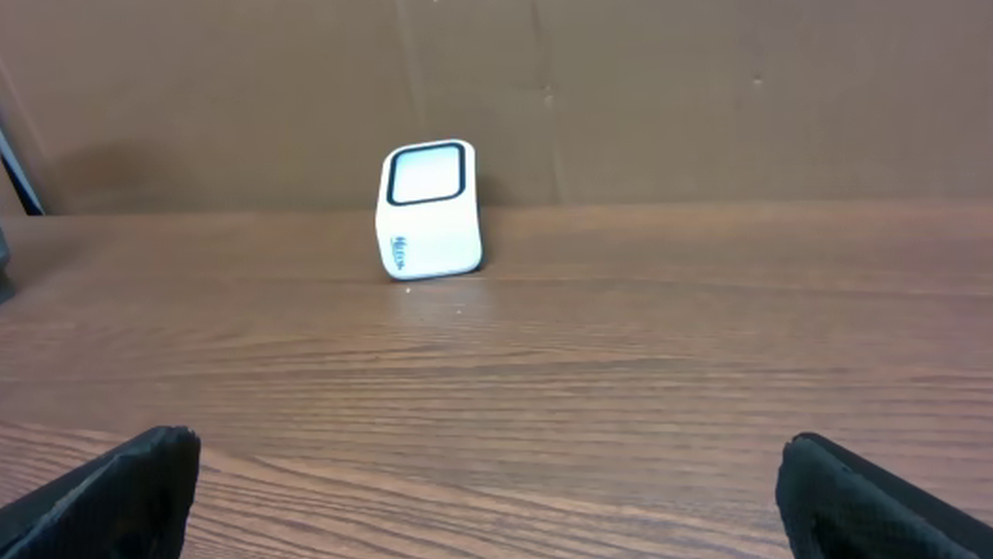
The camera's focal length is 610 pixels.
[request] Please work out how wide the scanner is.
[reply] around 0.089 m
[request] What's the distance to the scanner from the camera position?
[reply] around 0.525 m
